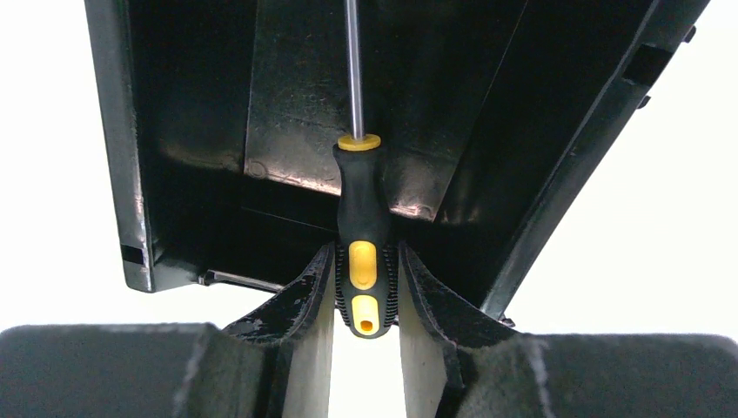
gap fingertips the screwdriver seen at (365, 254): 2 centimeters
